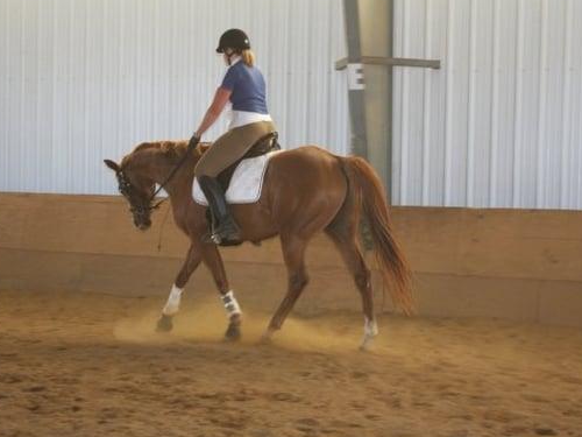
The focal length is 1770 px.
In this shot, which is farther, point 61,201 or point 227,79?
point 61,201

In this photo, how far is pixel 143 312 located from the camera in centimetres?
1796

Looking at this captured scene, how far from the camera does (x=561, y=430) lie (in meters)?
9.08

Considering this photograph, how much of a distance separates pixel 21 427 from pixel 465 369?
4.37 m

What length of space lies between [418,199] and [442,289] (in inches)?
73.8

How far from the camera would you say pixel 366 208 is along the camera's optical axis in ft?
45.9

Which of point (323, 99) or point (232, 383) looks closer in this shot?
point (232, 383)

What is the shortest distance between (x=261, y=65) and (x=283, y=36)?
486 millimetres

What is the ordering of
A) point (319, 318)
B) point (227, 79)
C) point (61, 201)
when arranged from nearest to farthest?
point (227, 79)
point (319, 318)
point (61, 201)

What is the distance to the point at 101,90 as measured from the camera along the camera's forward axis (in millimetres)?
22461

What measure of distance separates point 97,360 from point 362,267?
2.47 metres

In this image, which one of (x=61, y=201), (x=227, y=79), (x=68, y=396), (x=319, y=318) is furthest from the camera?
(x=61, y=201)

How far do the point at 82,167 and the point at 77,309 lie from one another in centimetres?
466

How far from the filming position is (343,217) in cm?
1403

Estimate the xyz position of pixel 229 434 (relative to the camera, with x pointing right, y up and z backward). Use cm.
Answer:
(-30, -106, -869)

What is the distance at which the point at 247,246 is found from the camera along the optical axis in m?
18.8

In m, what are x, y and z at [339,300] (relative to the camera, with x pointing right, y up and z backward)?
(0.48, -0.81, -17.68)

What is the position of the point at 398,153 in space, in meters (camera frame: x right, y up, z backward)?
(1.14, 0.69, -18.71)

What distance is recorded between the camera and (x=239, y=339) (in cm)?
1460

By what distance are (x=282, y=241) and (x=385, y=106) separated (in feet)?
14.6

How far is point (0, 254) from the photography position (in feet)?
70.4

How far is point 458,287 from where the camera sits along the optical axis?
1683cm

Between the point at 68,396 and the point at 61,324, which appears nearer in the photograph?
the point at 68,396
